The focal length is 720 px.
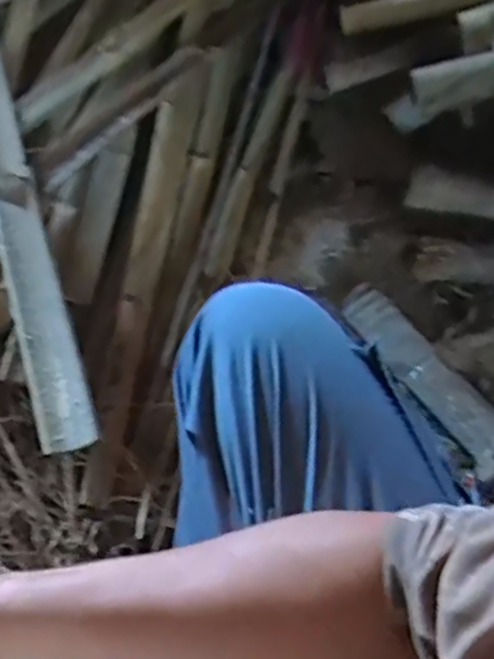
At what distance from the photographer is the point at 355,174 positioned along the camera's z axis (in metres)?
1.06

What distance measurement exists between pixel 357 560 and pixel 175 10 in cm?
93.6

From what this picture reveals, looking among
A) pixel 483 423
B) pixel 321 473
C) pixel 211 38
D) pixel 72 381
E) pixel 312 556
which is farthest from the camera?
pixel 211 38

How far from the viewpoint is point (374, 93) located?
1.05 meters

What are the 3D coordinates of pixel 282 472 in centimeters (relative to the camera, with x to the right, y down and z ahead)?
(2.4, 9.5, 48.4)

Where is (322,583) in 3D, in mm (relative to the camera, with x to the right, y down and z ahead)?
(38, 127, 365)

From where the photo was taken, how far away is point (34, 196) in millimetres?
764

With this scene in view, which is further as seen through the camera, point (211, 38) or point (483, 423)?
point (211, 38)

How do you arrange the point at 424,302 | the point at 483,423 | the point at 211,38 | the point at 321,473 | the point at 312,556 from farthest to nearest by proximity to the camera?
1. the point at 211,38
2. the point at 424,302
3. the point at 483,423
4. the point at 321,473
5. the point at 312,556

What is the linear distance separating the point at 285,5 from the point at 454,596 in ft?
3.39

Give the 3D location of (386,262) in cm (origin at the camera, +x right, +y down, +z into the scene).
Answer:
(18.2, -8.7, 94.8)

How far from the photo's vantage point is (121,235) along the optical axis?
0.90m

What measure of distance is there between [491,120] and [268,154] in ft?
1.08

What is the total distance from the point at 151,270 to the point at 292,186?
0.29m

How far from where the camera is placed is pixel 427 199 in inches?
39.52

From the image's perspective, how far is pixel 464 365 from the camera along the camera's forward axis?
2.982 feet

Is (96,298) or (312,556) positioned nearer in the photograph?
(312,556)

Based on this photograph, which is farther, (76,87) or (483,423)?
(76,87)

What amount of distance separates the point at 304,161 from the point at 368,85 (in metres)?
0.14

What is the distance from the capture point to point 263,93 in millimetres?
1132

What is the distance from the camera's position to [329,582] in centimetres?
36.6

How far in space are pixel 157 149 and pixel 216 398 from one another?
1.789ft

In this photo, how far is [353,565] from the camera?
372mm
